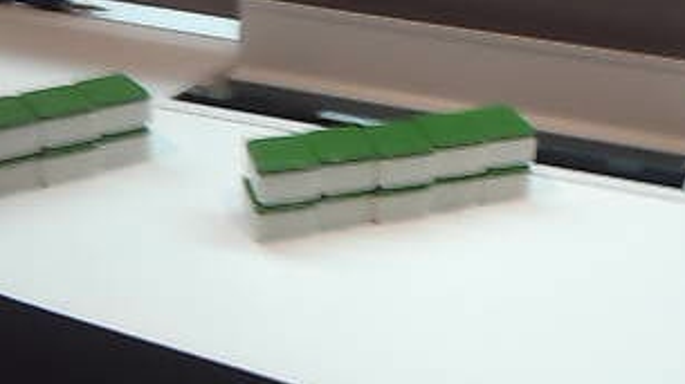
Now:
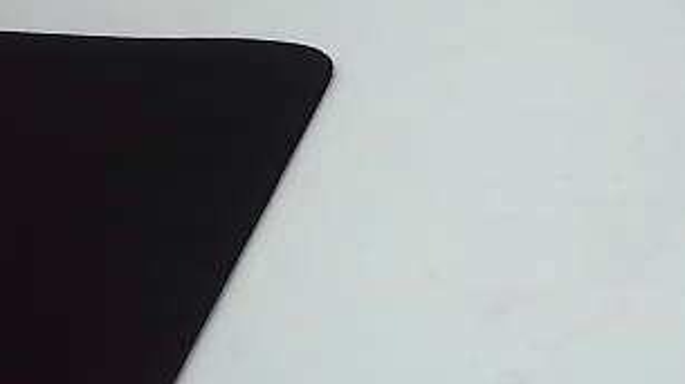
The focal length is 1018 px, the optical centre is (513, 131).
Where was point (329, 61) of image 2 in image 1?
out of view
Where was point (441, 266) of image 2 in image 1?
out of view
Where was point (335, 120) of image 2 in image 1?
out of view
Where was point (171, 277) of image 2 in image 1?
out of view
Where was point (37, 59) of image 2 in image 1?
out of view
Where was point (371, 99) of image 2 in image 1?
out of view
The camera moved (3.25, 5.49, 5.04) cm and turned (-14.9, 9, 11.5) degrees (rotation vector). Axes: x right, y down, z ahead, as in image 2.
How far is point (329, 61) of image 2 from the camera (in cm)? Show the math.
Match in image 1: out of view, so can't triangulate
Depth ≈ 36.3 cm
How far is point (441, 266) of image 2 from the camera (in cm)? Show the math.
Match in image 1: out of view, so can't triangulate
Depth ≈ 28.3 cm
